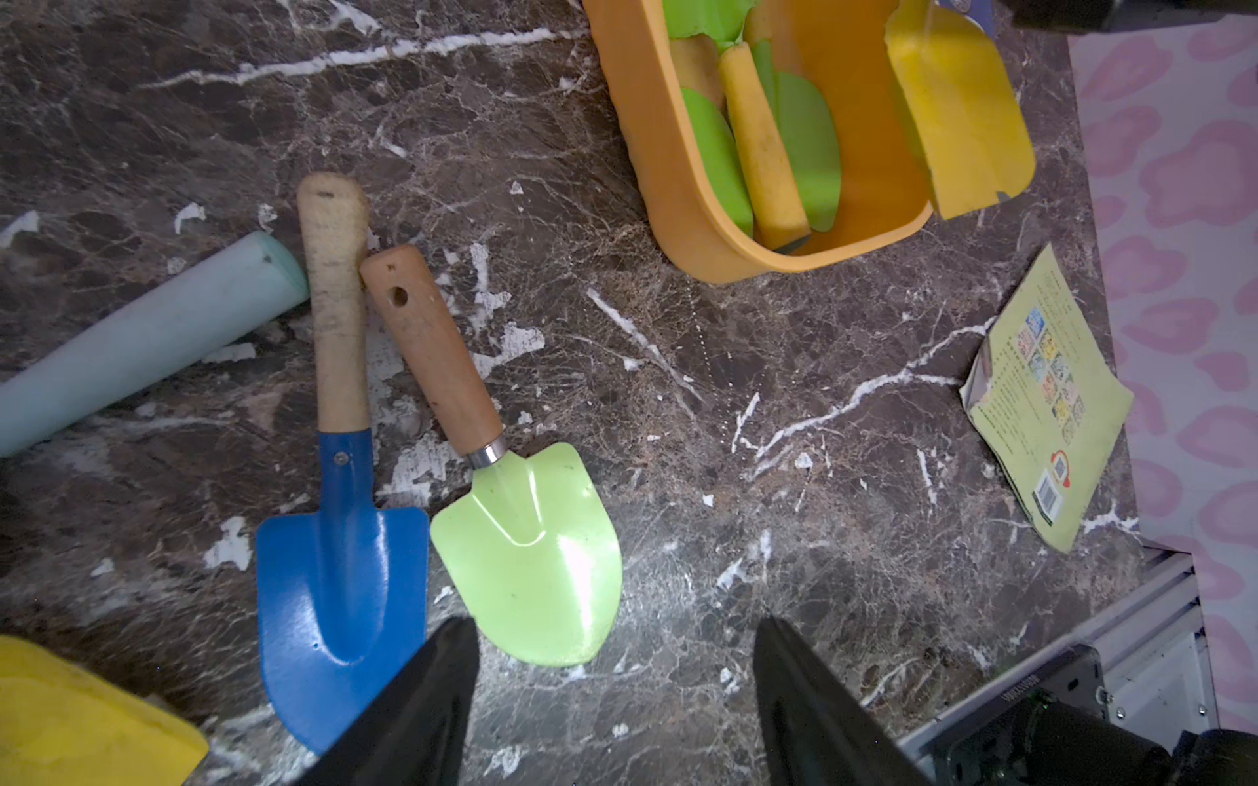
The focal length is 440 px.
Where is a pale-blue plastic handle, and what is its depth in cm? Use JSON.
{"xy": [246, 285], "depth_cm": 15.0}
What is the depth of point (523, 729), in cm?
20.4
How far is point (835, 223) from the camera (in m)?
0.264
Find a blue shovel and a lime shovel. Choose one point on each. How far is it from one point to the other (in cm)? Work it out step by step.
Blue shovel: pixel (343, 561), depth ≈ 17.5 cm
Lime shovel: pixel (526, 544), depth ≈ 20.6 cm
Difference in the image plane ≈ 6.7 cm
Depth difference = 20.6 - 17.5 = 3.1 cm
Straight-line distance = √(difference in the image plane² + depth difference²) = √(6.7² + 3.1²) = 7.4 cm
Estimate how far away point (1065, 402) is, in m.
0.383
